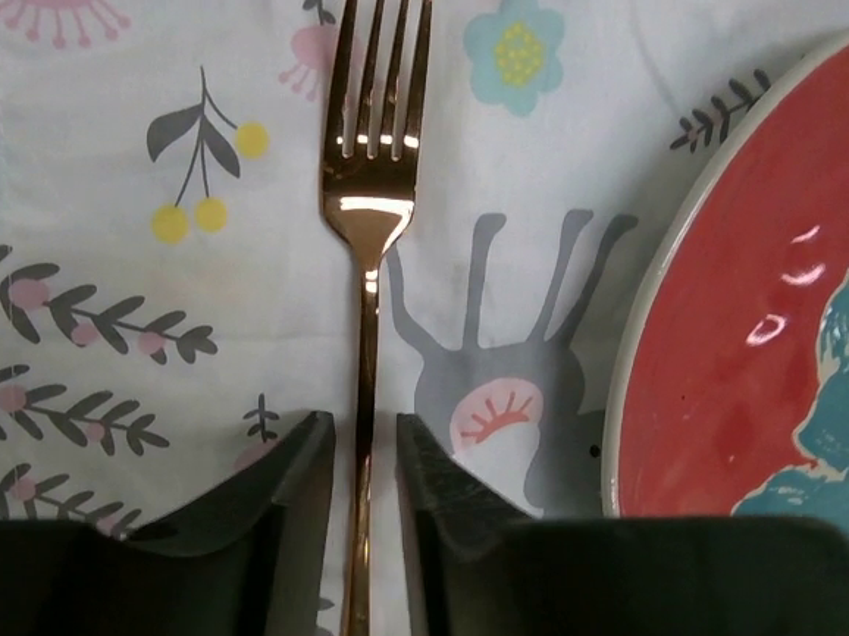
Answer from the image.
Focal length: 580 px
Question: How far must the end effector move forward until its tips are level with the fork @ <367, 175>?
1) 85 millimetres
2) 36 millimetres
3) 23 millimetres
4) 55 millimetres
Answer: 2

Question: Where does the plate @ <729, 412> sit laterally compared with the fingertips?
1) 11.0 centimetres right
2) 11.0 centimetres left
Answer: 1

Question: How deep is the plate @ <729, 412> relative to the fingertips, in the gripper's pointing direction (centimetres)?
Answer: 1.4 centimetres

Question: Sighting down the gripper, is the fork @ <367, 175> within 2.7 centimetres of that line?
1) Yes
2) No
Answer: 2

